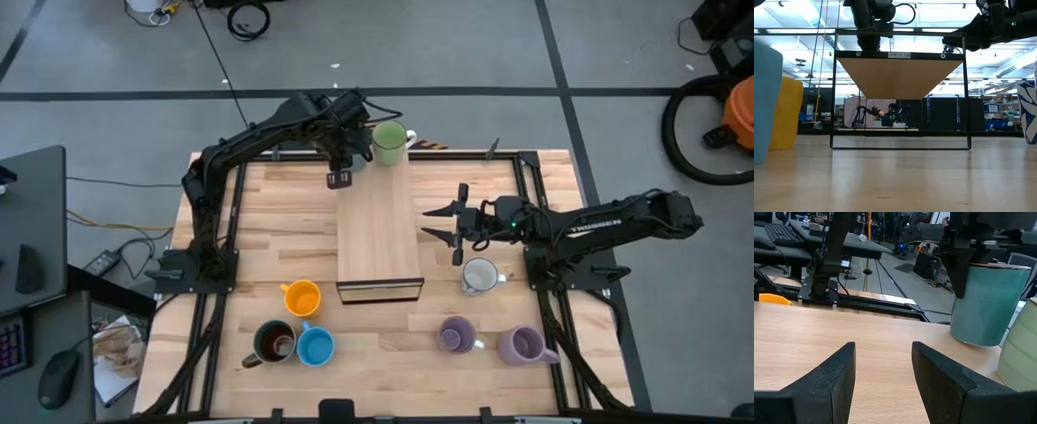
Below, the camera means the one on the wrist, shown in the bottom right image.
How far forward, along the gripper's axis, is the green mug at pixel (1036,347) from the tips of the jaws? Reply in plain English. Moving straight along its axis, the tool tip reaches the level of the green mug at pixel (1036,347) after 8.8 cm.
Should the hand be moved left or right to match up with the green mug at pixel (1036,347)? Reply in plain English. In this image, the green mug at pixel (1036,347) sits on the gripper's right.
